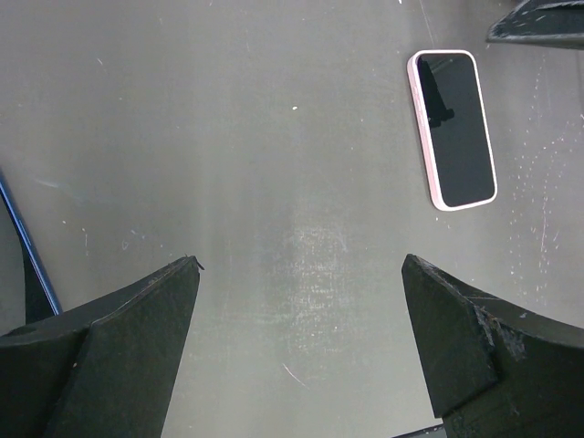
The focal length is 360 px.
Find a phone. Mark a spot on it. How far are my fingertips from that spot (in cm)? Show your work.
Where the fingertips would meet: pixel (298, 265), depth: about 14.9 cm
Phone: pixel (443, 77), depth: about 33.8 cm
Forward = object depth - fingertip depth = 33.8 - 14.9 = 18.9 cm
Right of the fingertips: about 13.9 cm
Down from the fingertips: about -15.5 cm
Distance = sqrt(forward^2 + right^2 + down^2) = sqrt(18.9^2 + 13.9^2 + (-15.5)^2) = 28.1 cm
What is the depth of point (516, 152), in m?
0.381
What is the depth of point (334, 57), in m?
0.309
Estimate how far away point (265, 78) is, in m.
0.285
